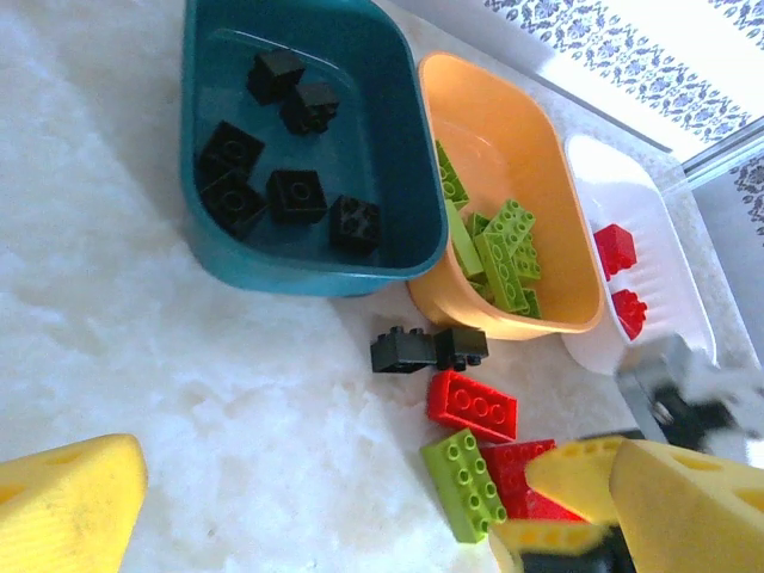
Turn the image a quarter turn anticlockwise: which of the small black studded brick near <353, 220> or the lime green lego near <455, 462> is then nearer the right-hand edge?
Answer:
the lime green lego
In image pixel coordinates, with x growing rightward, does the small black studded brick near <353, 220> have a larger x value than the lime green brick near <492, 247>?
Answer:
no
In a coordinate system for this image where y increases upward, would the small black studded brick near <353, 220> get a higher y value than the lime green lego near <455, 462>?
Answer:
yes
Turn this photo 90° to the right: does the lime green brick near <492, 247> end up below or above the small black studded brick near <353, 220>?
Answer:
below
